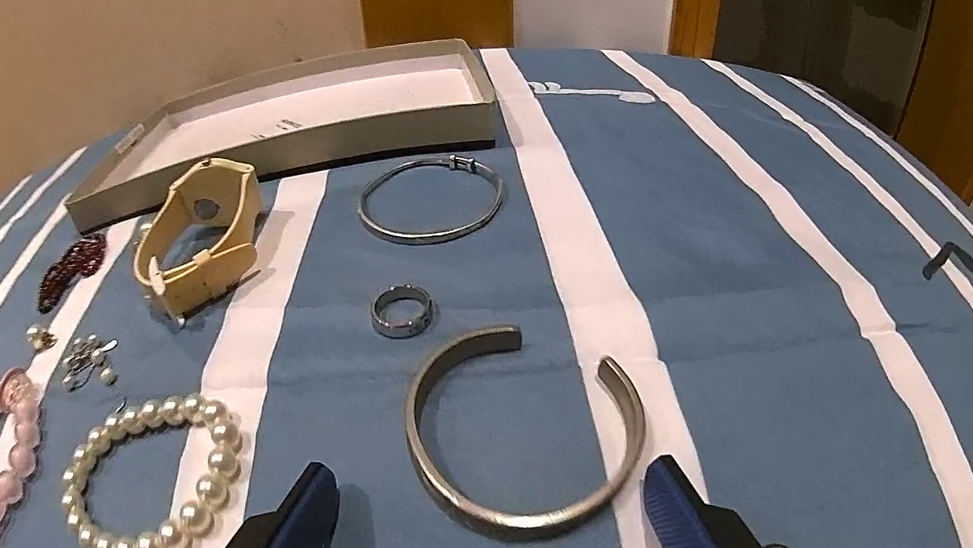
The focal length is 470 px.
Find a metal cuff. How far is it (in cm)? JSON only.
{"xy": [473, 166], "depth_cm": 23.1}
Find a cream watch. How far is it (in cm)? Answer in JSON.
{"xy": [217, 194], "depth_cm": 19.4}
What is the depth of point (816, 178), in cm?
24.8
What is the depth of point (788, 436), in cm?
12.8
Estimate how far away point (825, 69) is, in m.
0.726
